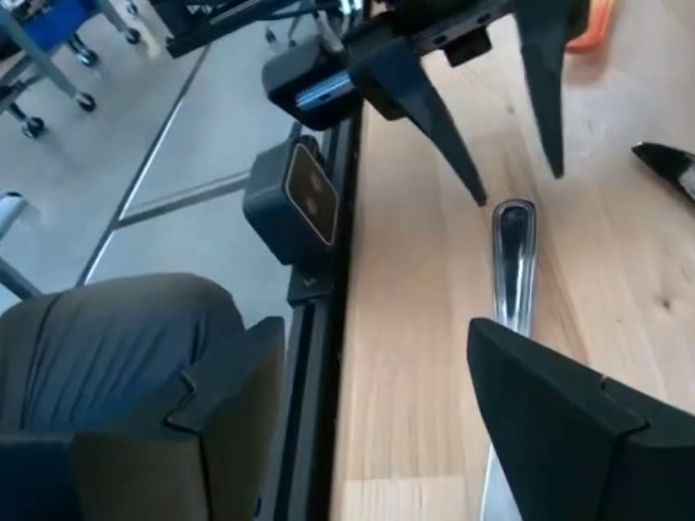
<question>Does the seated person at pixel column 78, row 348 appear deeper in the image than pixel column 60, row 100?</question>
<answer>Nope</answer>
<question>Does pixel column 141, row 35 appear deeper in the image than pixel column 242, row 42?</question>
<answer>Yep</answer>
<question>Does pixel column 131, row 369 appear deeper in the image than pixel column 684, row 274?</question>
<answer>Yep</answer>
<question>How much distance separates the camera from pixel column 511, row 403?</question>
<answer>86 mm</answer>
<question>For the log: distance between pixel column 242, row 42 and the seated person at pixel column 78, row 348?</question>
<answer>3087 mm</answer>
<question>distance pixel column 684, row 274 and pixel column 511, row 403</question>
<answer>126 mm</answer>
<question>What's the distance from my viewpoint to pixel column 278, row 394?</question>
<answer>99 mm</answer>
